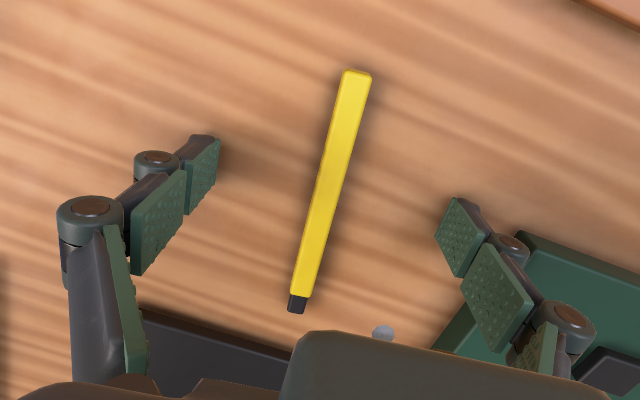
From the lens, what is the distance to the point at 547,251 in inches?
6.72

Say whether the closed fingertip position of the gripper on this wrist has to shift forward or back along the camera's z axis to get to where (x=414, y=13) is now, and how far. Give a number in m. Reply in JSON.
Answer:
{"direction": "back", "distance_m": 0.026}

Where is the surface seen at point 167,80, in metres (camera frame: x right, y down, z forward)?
(-0.068, -0.053, 0.162)

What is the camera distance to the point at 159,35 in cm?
15.4

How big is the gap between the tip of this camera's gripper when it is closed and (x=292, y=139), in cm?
3.4

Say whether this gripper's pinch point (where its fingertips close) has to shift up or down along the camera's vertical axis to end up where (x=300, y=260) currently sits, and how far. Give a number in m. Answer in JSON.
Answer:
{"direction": "down", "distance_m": 0.032}

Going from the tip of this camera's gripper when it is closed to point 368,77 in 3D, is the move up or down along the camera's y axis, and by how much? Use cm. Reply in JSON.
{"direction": "up", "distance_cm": 4.9}

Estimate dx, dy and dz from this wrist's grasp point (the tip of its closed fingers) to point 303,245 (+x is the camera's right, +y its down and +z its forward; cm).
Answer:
(-1.4, 2.3, 1.2)

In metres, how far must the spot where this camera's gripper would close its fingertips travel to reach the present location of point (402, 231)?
0.046

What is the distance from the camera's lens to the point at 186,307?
0.729 ft

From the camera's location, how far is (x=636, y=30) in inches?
5.63

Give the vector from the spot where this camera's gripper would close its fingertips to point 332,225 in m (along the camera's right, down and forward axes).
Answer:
(0.001, 0.014, 0.020)

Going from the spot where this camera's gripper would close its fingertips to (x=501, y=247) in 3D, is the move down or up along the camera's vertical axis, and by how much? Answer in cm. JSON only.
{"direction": "down", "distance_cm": 1.9}

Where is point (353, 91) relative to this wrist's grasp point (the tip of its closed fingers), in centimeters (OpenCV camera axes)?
(0.8, -4.4, -2.3)

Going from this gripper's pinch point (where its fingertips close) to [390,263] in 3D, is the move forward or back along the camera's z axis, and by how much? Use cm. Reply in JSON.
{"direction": "forward", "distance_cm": 3.0}

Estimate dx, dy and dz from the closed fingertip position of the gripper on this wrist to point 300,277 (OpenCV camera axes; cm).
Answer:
(-1.6, 4.1, 2.1)

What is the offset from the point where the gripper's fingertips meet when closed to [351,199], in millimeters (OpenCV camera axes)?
(10, 0, 13)

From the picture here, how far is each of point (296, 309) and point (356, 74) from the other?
13.0 centimetres
